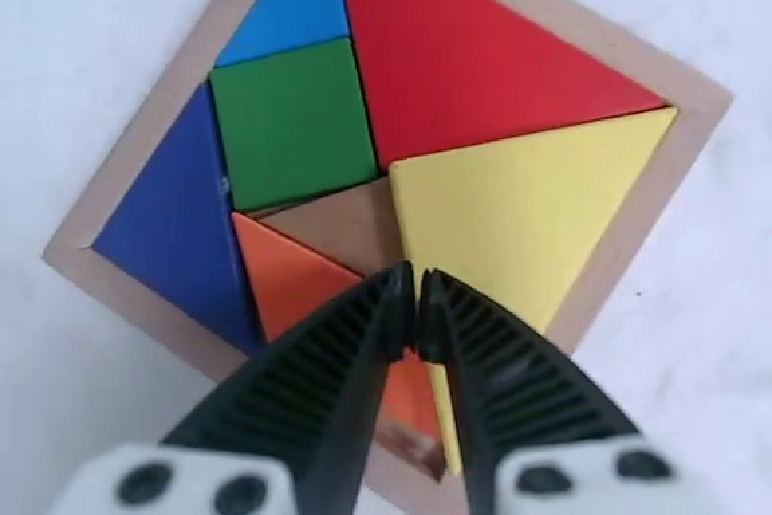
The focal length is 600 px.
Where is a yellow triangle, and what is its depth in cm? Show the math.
Pixel: (523, 215)
Opposite edges: (530, 134), (562, 297)
Size in the image = √((562 − 530)² + (297 − 134)²) = 166 px
Physical size ≈ 4.0 cm
Depth = focal length × physical size ÷ size in the image = 600 × 4.0 ÷ 166 = 14.5 cm
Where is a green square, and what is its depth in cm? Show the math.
Pixel: (288, 120)
Opposite edges: (277, 53), (308, 197)
Size in the image = √((308 − 277)² + (197 − 53)²) = 147 px
Physical size ≈ 3.7 cm
Depth = focal length × physical size ÷ size in the image = 600 × 3.7 ÷ 147 = 15.1 cm
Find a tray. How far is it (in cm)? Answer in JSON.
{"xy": [697, 129], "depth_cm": 14.6}
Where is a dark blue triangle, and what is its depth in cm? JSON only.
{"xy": [168, 209], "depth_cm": 15.1}
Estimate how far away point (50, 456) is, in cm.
14.8
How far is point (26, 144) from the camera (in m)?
0.15
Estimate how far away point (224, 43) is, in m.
0.15
